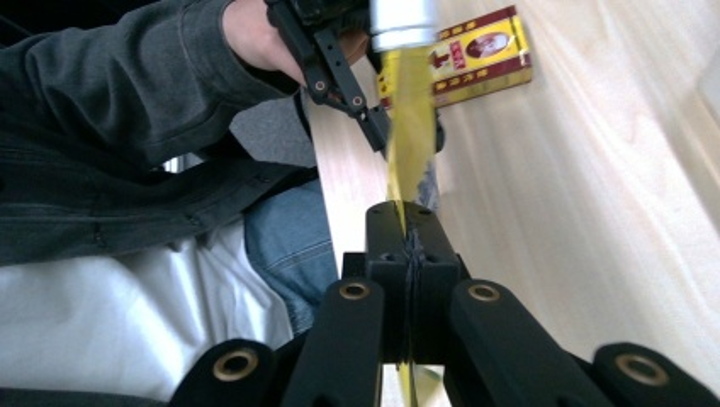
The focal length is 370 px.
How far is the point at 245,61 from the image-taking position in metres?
0.299

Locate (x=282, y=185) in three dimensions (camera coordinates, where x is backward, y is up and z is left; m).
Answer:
(-0.490, 0.024, 0.102)

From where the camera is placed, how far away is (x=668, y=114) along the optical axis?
0.250 metres

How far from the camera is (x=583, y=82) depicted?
10.91 inches

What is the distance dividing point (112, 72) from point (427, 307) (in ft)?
1.202

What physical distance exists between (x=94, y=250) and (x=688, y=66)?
497 mm

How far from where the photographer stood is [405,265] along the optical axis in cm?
7.9

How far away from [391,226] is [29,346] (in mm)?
349

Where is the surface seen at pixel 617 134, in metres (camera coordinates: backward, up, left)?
(-0.259, 0.049, -0.182)

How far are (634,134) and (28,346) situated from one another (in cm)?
48.1

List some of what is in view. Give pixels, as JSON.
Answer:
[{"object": "thin yellow film", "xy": [408, 136]}]

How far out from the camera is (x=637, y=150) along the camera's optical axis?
251mm

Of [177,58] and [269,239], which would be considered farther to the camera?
[269,239]

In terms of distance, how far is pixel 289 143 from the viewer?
47.05 inches

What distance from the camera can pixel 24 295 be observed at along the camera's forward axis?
298mm

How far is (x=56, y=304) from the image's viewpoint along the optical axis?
0.310 metres

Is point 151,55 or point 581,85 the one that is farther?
point 151,55

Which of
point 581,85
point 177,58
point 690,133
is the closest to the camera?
point 690,133
